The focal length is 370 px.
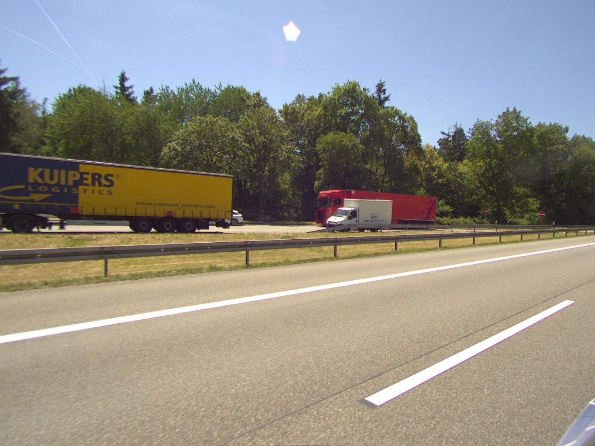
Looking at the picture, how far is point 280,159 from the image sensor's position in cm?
4429

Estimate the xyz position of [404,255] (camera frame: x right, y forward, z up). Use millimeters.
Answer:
(4145, 14201, -1222)

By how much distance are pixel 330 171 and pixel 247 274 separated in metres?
37.8

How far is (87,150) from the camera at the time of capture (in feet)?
133

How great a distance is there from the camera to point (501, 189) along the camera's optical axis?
71760 mm

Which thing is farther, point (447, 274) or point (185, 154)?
point (185, 154)

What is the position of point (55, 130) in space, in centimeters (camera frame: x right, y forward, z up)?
(-2584, 3996, 954)

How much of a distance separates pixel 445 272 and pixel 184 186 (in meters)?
17.9

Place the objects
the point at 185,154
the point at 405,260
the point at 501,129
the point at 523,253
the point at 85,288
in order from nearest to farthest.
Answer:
the point at 85,288
the point at 405,260
the point at 523,253
the point at 185,154
the point at 501,129

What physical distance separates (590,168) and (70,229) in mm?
92711

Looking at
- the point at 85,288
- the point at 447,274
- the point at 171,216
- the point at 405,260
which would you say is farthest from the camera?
the point at 171,216

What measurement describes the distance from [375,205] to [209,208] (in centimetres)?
1548

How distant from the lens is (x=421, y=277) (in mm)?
9054

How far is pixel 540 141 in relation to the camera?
252 ft

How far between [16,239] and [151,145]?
97.0ft

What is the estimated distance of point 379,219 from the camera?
33.5m

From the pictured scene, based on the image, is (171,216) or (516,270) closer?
(516,270)

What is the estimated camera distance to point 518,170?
219ft

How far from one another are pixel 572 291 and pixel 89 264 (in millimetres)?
14353

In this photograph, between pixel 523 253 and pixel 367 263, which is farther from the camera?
pixel 523 253

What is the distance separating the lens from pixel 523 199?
67915 millimetres

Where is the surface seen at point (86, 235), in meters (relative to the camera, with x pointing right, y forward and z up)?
(-10.42, 18.52, -0.60)

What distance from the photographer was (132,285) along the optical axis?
26.0 feet
